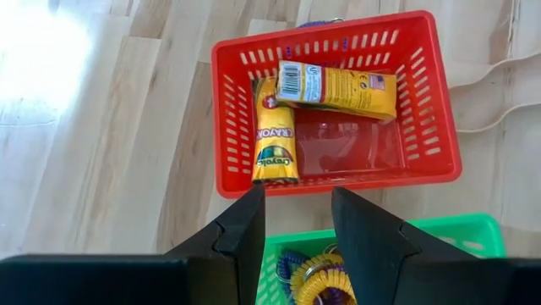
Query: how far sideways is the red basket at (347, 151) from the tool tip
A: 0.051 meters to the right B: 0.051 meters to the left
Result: A
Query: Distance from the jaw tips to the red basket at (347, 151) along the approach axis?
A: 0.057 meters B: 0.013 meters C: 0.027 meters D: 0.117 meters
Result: D
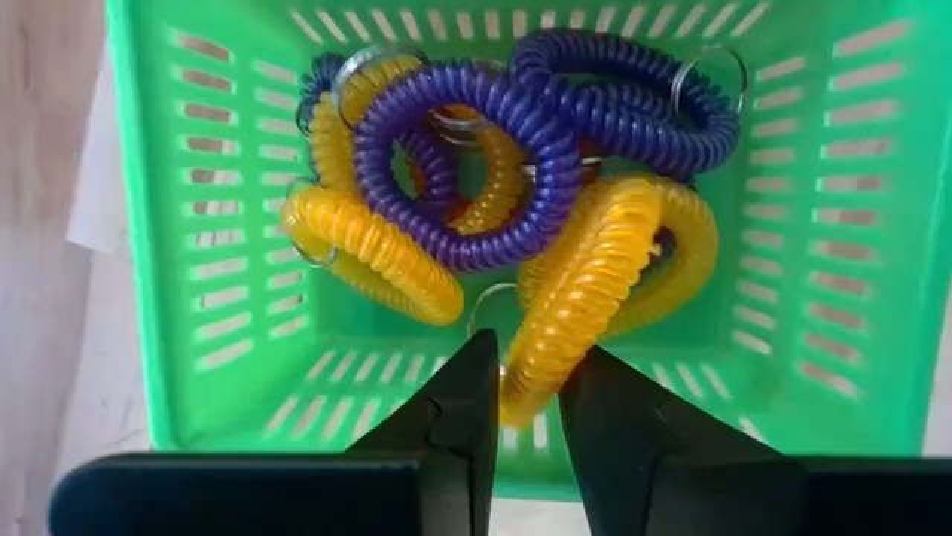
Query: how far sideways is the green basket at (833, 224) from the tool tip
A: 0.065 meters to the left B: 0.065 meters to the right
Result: B
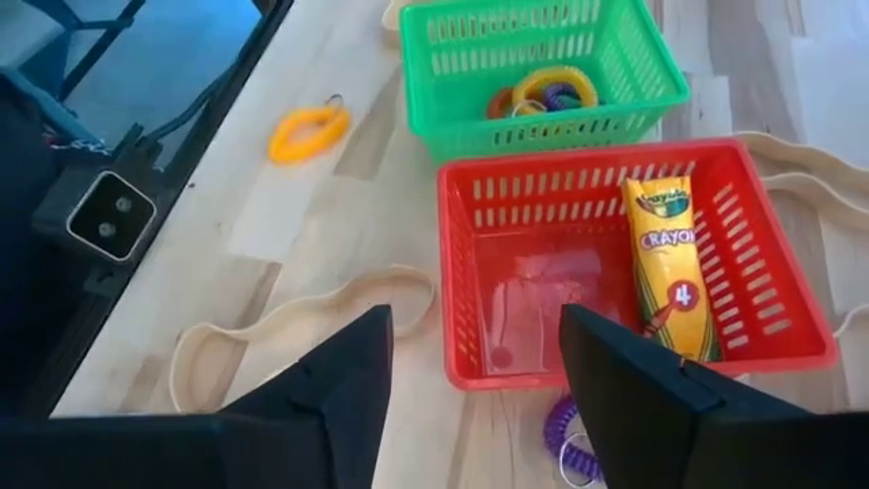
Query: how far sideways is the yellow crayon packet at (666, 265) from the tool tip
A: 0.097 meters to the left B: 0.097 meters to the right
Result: B
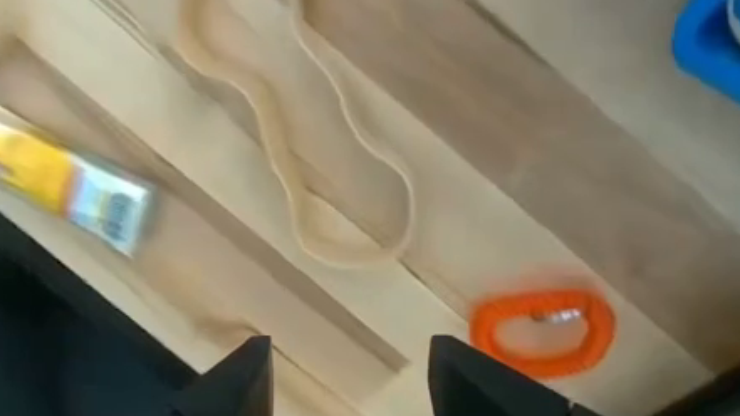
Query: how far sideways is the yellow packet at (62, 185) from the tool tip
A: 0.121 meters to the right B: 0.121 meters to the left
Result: B
